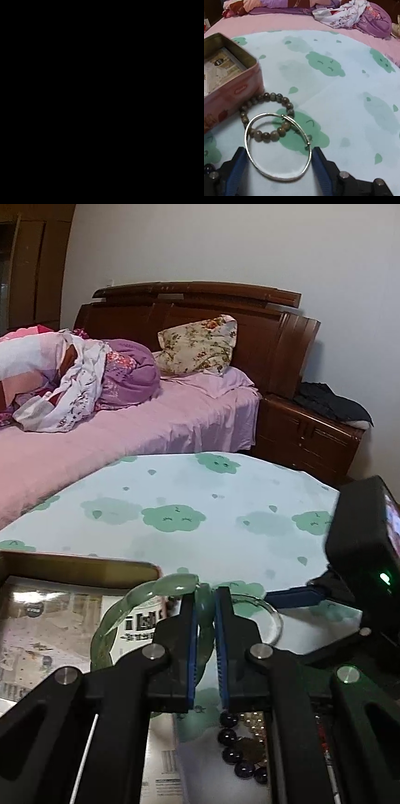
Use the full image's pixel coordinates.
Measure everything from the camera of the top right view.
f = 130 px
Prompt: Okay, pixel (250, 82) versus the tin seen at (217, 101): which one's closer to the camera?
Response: It looks like the tin seen at (217, 101) is nearer.

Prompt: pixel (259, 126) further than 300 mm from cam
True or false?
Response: false

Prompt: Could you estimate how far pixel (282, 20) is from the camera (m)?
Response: It's about 0.723 m away.

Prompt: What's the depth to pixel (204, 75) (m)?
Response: I'd estimate 0.168 m.

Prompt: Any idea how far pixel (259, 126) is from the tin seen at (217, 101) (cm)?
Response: Around 5.1 cm, point to point.

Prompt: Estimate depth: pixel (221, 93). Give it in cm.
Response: 10.8 cm or so.

